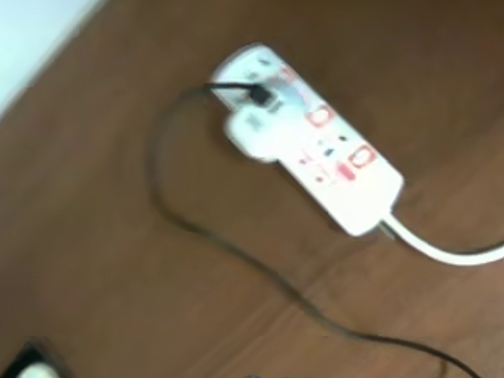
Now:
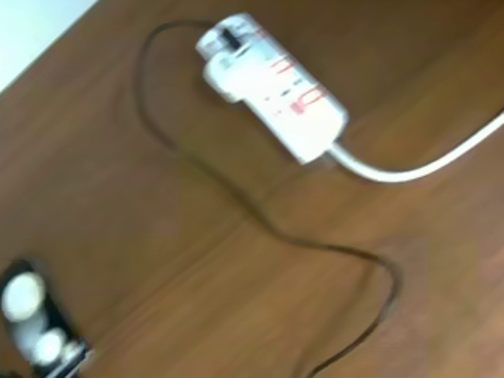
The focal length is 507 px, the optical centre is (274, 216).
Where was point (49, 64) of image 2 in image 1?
[32, 103]
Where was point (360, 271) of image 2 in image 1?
[435, 370]
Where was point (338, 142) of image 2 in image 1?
[394, 211]
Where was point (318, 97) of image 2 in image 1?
[370, 157]
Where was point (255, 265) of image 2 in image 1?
[307, 360]
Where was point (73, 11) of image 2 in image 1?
[54, 37]
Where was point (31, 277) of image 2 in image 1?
[43, 370]
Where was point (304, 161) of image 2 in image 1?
[354, 234]
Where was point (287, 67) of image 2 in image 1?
[327, 118]
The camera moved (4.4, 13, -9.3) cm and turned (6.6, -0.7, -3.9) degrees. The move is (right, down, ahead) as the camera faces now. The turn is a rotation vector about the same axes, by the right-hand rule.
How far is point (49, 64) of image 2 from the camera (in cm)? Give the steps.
Match in image 1: (32, 103)
Lens distortion: small
Without the rotation = (32, 103) rotated by (-6.6, 0.7, 3.9) degrees = (50, 148)
Disparity in y = 148 - 64 = 84 px
Pixels from centre = 148 - 216 = -68 px
Depth = (focal length · move down - pixels from centre · move ahead) / disparity = (507 · 13 - (-68) · (-9.3)) / 84 = (6591 - 632.4) / 84 = 5958.6 / 84 = 70.9 cm
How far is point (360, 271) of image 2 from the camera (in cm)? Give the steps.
Match in image 1: (435, 370)
Lens distortion: small
Without the rotation = (435, 370) rotated by (-6.6, 0.7, 3.9) degrees = (436, 449)
Disparity in y = 449 - 271 = 178 px
Pixels from centre = 449 - 216 = 233 px
Depth = (focal length · move down - pixels from centre · move ahead) / disparity = (507 · 13 - 233 · (-9.3)) / 178 = (6591 - (-2166.9)) / 178 = 8757.9 / 178 = 49.2 cm
